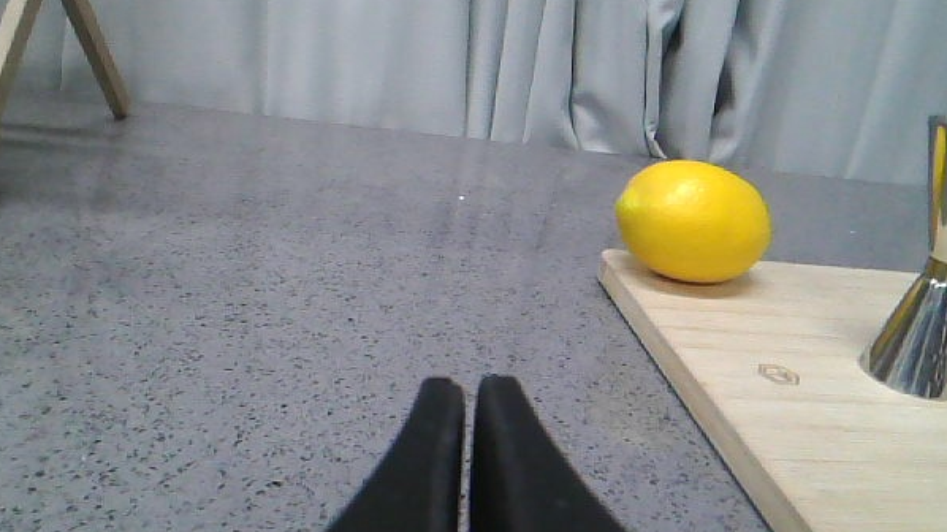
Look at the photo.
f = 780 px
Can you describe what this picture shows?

A dark gripper reaches over a speckled grey surface, with a yellow lemon and a shiny metal object on a pale wooden board to the right and light curtains behind.

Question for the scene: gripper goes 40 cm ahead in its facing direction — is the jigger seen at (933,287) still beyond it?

No.

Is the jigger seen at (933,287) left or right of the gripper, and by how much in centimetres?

20.0 cm right.

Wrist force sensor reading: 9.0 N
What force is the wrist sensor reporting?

9.0 N

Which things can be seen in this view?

A lemon, a wooden board, a shiny metal jigger-like object, a speckled grey surface, light curtains, part of a wooden object at the upper left, and dark gripper fingers.

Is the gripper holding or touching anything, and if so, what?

No, it doesn't appear to be holding or touching anything.

